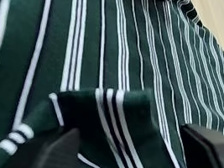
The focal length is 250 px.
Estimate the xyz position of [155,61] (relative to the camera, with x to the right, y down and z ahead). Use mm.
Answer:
(38, -20, 227)

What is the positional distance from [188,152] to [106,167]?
49 millimetres

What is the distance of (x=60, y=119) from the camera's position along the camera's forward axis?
0.363ft

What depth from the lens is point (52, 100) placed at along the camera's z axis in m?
0.112

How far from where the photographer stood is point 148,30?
24.1 centimetres

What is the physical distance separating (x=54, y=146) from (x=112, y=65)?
103mm

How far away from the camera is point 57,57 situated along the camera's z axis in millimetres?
133

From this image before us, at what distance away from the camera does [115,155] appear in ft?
0.403

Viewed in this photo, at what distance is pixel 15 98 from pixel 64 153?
37mm

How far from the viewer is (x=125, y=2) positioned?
9.00 inches

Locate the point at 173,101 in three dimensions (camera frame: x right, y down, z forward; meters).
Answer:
(0.052, 0.015, 0.218)

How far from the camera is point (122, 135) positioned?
4.79 inches

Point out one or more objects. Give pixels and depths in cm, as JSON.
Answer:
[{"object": "sleeve", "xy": [111, 113], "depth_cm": 11.5}]

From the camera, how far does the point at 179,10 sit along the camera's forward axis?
326mm
